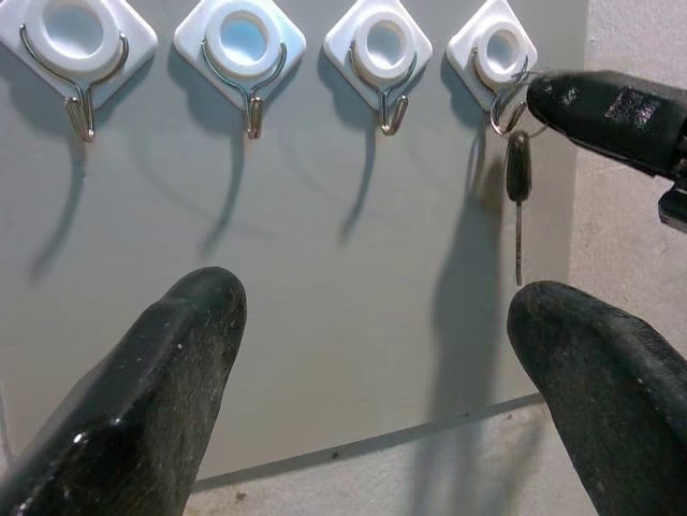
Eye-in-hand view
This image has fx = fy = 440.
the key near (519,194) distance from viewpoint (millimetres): 230
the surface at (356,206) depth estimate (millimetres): 205
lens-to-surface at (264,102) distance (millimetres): 181
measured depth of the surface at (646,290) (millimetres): 295
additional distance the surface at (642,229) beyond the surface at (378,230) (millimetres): 70
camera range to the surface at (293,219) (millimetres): 195
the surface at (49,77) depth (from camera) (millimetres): 152
